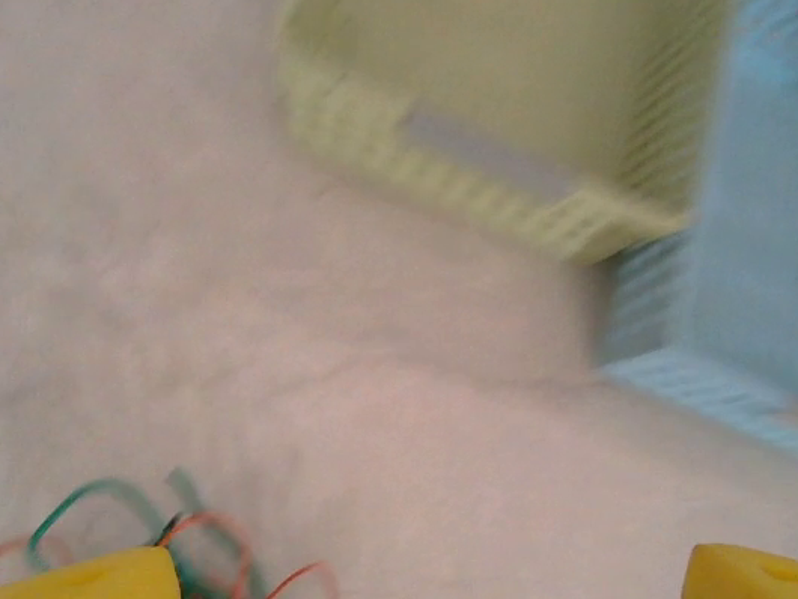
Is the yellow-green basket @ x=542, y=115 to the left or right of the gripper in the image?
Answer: right
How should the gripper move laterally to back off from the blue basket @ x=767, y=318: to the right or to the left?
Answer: left
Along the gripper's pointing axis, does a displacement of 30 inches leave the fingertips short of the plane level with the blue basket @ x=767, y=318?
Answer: no
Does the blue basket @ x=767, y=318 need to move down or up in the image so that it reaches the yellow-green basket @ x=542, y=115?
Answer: up
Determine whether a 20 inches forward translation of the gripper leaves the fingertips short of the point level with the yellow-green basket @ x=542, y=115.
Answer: no
